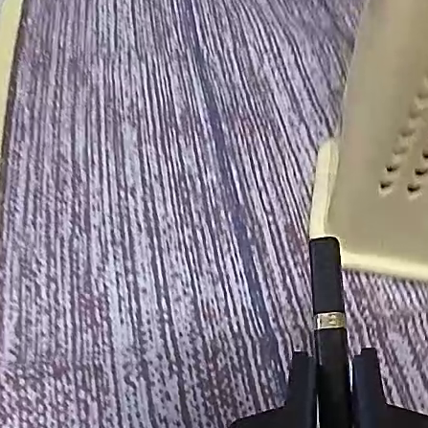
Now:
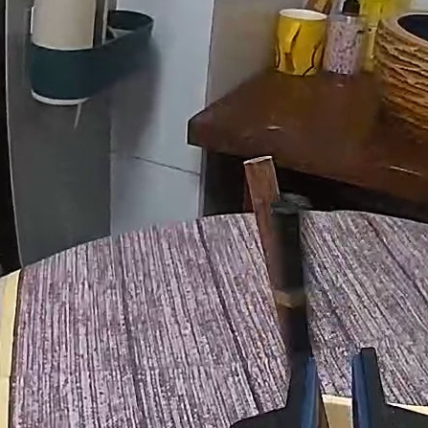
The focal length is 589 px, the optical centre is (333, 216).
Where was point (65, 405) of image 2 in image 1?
out of view
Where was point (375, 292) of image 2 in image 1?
out of view
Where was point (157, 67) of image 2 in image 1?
out of view
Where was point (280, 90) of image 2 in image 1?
out of view
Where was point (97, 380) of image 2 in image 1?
out of view
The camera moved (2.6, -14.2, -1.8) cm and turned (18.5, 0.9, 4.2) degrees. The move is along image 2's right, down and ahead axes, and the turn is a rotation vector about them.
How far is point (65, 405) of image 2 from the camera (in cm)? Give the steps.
Same point in image 1: out of view, so can't triangulate
Depth by eye ≈ 32.6 cm
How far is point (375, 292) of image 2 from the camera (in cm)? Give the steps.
Same point in image 1: out of view, so can't triangulate
Depth by eye ≈ 48.8 cm
